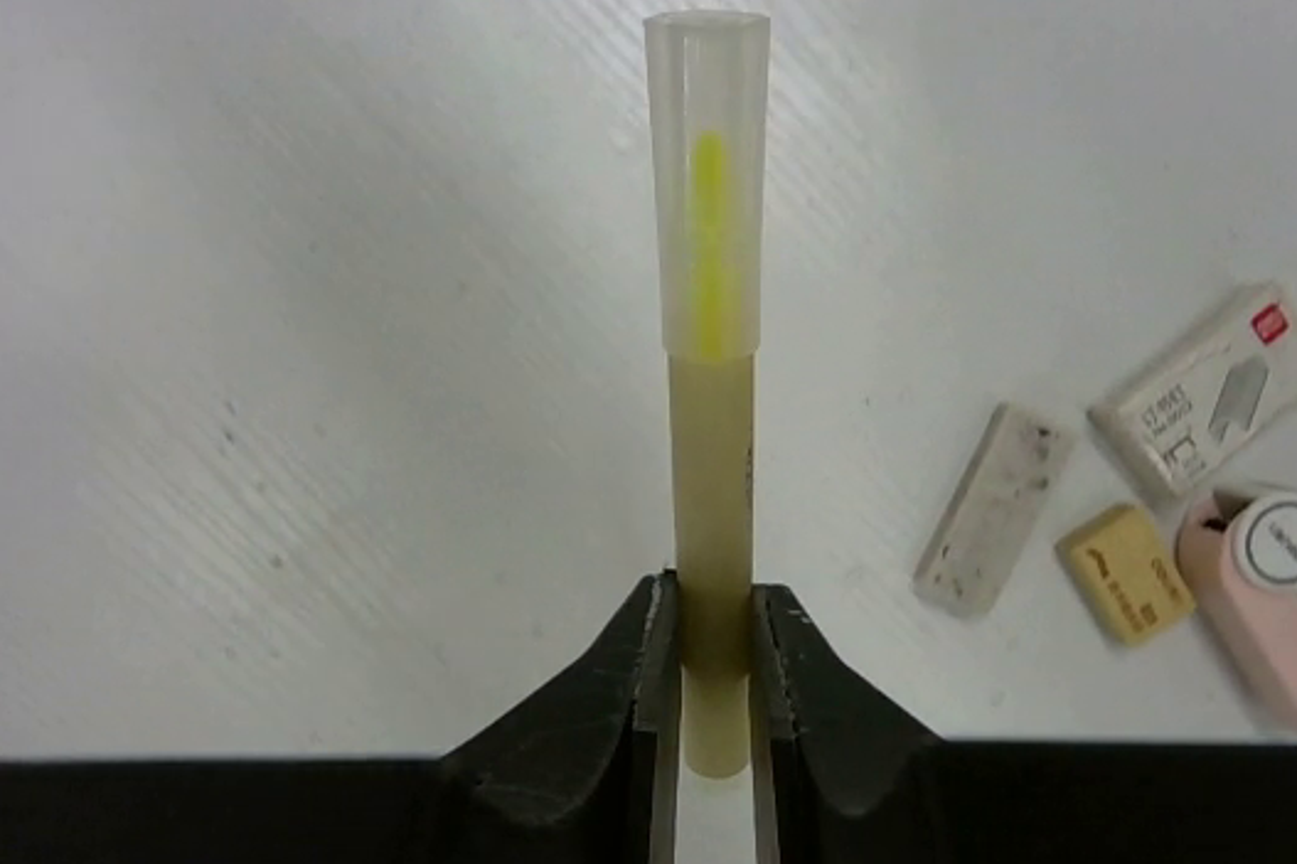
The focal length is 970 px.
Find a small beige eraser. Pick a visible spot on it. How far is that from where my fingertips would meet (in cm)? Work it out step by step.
Where the fingertips would meet: at (712, 602), depth ≈ 14.9 cm
Small beige eraser: at (1020, 459), depth ≈ 25.2 cm
Ahead = object depth - fingertip depth = 25.2 - 14.9 = 10.3 cm
Right of the fingertips ≈ 8.0 cm
Down from the fingertips ≈ -2.3 cm
Straight-line distance = √(ahead² + right² + down²) = √(10.3² + 8.0² + (-2.3)²) = 13.2 cm
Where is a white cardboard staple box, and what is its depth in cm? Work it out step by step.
Pixel: (1249, 360)
Opposite edges: (1177, 343), (1252, 436)
Span in pixels = √((1252 - 1177)² + (436 - 343)²) = 119 px
Real span ≈ 3.1 cm
Depth = focal length · real span / span in pixels = 970 · 3.1 / 119 = 25.3 cm
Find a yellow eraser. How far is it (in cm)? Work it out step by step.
Pixel: (1123, 569)
Opposite edges: (1095, 520), (1161, 630)
Span in pixels = √((1161 - 1095)² + (630 - 520)²) = 128 px
Real span ≈ 3.4 cm
Depth = focal length · real span / span in pixels = 970 · 3.4 / 128 = 25.8 cm
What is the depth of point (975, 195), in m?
0.255
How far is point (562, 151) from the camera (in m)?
0.250
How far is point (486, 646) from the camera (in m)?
0.259
